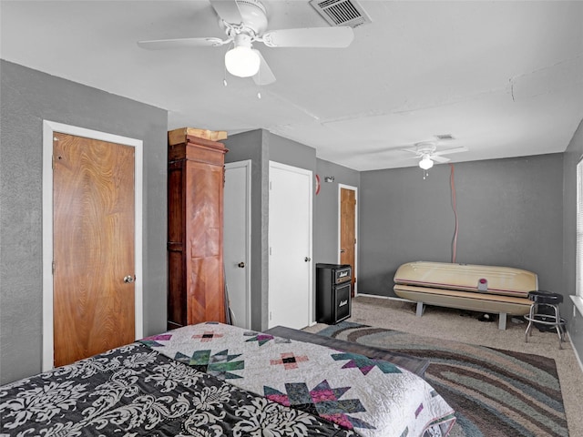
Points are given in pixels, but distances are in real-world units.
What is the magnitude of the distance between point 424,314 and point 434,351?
170 centimetres

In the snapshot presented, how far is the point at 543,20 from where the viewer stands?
1868mm

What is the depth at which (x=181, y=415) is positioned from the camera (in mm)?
1438

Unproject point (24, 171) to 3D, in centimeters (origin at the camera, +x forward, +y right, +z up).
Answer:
(241, -183, 32)

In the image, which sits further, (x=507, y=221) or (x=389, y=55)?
(x=507, y=221)

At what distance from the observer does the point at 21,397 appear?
5.05 ft

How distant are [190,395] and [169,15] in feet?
6.25

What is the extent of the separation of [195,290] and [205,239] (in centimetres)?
51

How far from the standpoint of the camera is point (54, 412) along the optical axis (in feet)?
4.69

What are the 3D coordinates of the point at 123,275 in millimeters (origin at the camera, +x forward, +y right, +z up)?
(2988, -1427, -484)

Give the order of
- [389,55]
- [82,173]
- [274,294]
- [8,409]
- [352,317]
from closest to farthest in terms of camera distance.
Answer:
[8,409], [389,55], [82,173], [274,294], [352,317]

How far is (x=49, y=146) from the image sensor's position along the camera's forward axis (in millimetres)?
2539

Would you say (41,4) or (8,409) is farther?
(41,4)

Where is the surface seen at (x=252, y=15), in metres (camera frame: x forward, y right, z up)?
(1.71, -0.19, 0.99)

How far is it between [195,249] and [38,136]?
1.56 meters

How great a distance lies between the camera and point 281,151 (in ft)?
14.4

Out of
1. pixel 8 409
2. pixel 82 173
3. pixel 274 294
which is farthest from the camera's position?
pixel 274 294

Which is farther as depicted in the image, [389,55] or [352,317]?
[352,317]

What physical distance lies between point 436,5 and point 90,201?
2.69 m

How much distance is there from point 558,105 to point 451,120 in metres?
0.89

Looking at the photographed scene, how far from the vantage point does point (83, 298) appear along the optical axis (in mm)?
2732

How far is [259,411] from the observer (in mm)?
1449

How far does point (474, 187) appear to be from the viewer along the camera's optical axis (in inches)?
232
